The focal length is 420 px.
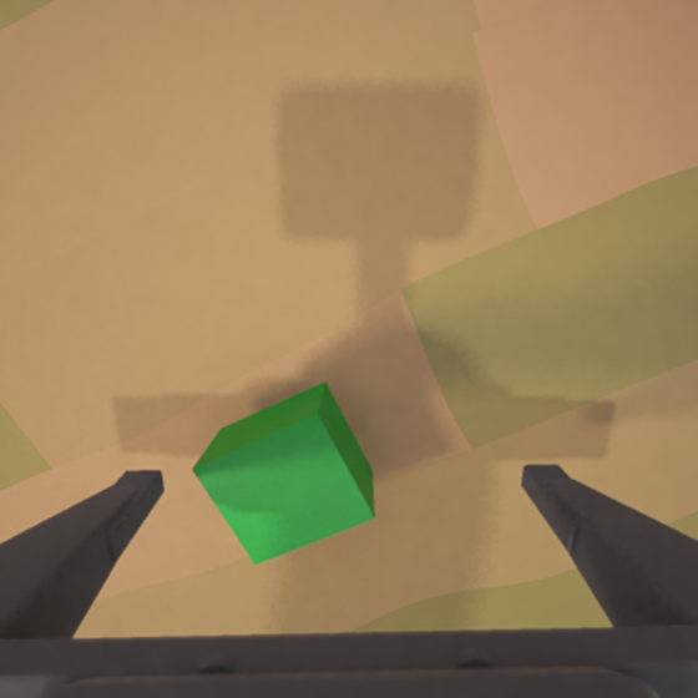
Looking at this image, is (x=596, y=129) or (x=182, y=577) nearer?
(x=596, y=129)

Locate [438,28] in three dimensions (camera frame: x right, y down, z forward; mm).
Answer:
(23, -84, 109)

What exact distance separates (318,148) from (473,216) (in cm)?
4.8

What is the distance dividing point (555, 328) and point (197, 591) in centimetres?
16.3

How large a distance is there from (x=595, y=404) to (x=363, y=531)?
91 millimetres

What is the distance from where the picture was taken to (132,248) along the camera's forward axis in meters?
0.13

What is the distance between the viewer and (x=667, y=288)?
12.5 cm

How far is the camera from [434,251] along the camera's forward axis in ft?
0.41

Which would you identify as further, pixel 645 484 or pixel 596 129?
pixel 645 484

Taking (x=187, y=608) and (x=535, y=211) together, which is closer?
(x=535, y=211)

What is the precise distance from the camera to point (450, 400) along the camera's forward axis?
0.451 ft

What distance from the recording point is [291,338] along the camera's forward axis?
133mm

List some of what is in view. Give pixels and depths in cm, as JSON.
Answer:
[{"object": "block", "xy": [288, 475], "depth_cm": 11.8}]

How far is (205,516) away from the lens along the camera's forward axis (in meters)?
0.15

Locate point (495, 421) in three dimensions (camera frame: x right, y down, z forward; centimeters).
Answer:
(4.9, 2.4, 13.9)

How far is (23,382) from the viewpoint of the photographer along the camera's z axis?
0.460 ft

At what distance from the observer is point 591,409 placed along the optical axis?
13.7 cm

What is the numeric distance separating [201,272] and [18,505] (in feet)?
0.38
